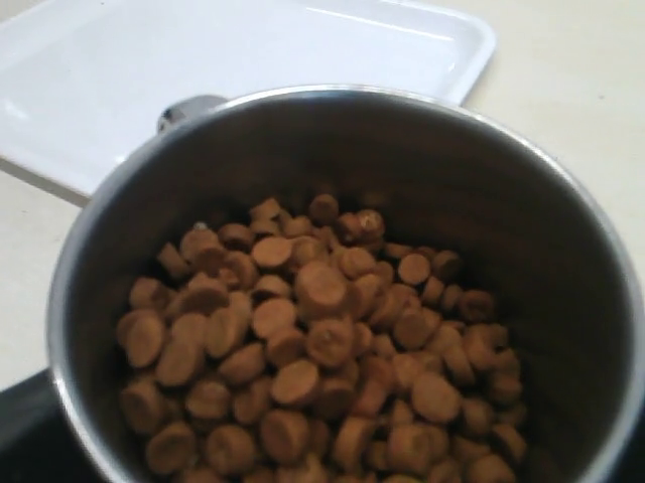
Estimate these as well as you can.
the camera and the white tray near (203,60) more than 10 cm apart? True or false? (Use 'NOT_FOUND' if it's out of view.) True.
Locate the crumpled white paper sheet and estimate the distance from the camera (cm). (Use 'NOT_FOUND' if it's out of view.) NOT_FOUND
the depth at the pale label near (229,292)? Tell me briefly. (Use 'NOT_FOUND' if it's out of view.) NOT_FOUND
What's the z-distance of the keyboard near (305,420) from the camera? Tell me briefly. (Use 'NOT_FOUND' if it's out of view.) NOT_FOUND
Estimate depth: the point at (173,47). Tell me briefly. It's 27.5 cm away.
